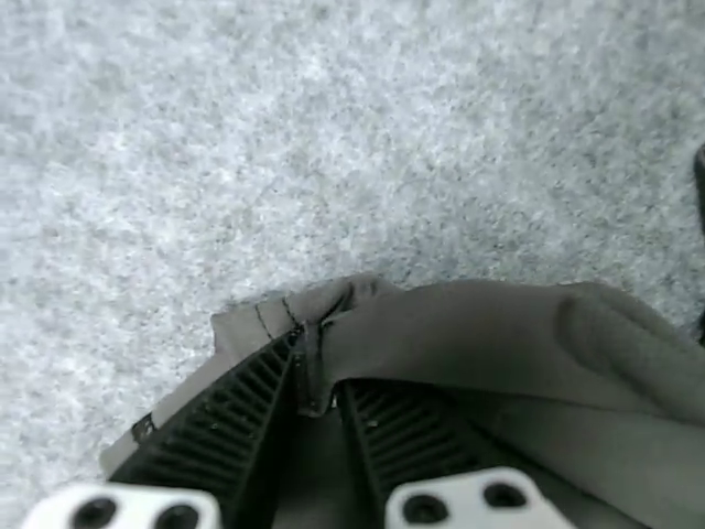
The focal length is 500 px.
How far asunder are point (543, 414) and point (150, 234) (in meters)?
0.10

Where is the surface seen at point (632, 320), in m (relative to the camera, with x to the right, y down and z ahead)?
(0.065, 0.014, 0.112)

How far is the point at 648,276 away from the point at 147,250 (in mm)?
122

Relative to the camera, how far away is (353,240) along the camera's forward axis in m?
0.12

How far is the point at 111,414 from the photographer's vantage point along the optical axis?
13.7 centimetres

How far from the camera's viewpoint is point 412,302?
0.385 feet

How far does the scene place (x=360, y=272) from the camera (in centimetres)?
12.3

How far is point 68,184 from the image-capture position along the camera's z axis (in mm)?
120

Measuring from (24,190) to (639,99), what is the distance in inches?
5.63

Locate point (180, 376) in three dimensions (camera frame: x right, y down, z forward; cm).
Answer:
(-4.2, 3.1, 13.3)

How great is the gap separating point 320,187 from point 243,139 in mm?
21

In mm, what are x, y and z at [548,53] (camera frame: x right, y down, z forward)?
(45, -44, 108)

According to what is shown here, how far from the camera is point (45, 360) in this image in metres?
0.13

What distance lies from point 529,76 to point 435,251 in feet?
0.14

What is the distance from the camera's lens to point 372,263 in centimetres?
12.2

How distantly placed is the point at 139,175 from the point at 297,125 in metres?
0.04

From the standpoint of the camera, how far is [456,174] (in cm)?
11.6

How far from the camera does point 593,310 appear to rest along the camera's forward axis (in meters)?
0.11
